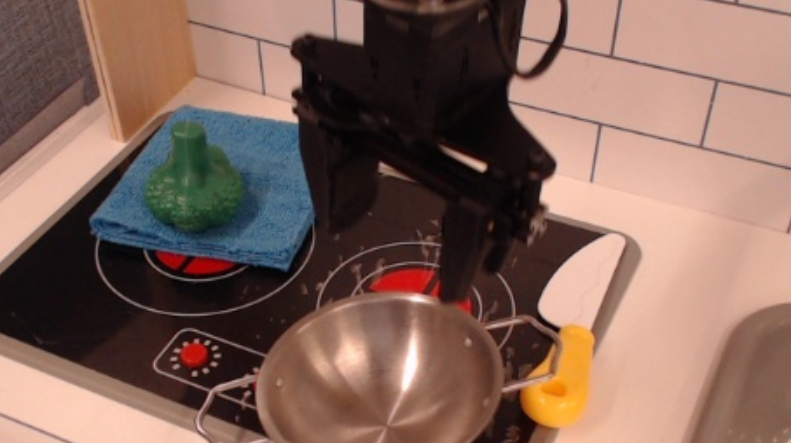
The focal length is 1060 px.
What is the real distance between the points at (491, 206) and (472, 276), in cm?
3.1
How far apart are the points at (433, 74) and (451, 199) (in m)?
0.041
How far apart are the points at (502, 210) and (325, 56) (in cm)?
7.9
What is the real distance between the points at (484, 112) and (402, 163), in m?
0.034
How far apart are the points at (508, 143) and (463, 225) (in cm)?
2.9
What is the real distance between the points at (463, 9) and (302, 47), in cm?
7.7
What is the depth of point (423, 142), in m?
0.350
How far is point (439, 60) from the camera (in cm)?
30.7
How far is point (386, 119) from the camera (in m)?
0.329
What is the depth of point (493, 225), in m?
0.334
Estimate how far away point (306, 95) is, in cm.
36.5
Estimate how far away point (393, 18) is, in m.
0.293
